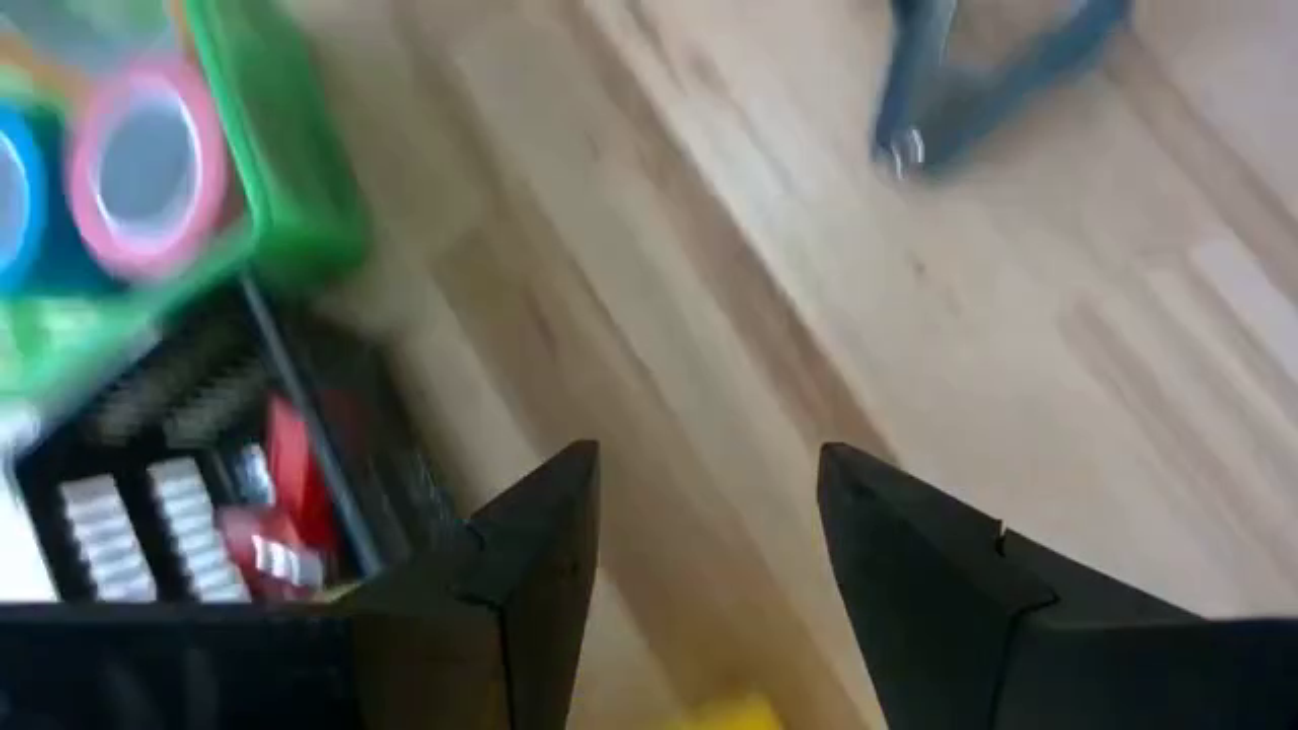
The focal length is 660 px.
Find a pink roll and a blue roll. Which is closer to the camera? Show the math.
Pink roll: at (151, 159), depth ≈ 17.4 cm
Blue roll: at (47, 264), depth ≈ 19.8 cm
Depths: 17.4 < 19.8
Closer: pink roll
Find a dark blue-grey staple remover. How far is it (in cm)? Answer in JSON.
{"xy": [944, 108], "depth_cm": 15.0}
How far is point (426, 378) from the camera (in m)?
0.210
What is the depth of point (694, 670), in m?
0.186
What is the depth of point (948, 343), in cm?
16.5
